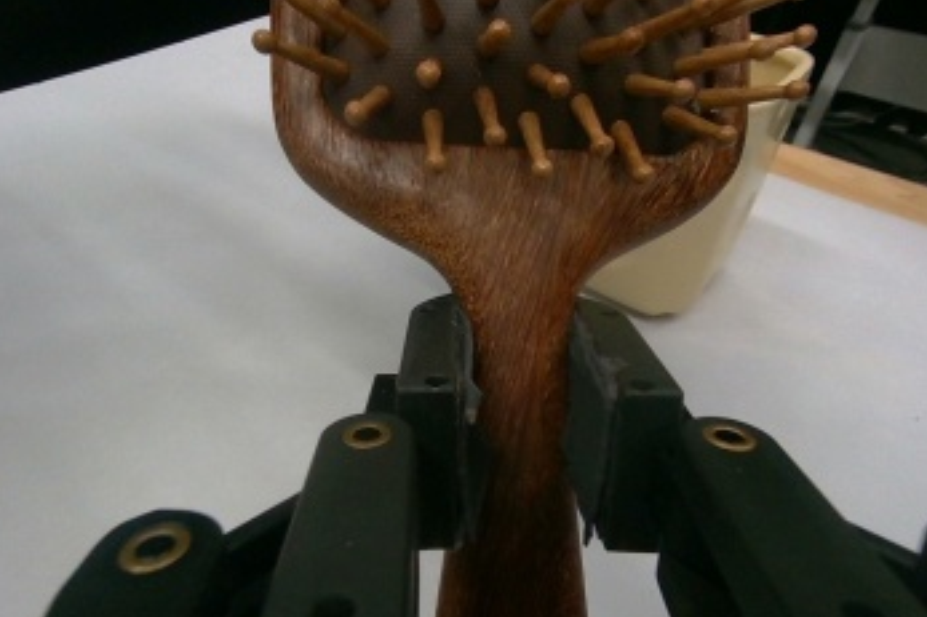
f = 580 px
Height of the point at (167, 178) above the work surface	0.0 inches
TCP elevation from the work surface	4.3 inches
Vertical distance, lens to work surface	7.6 inches
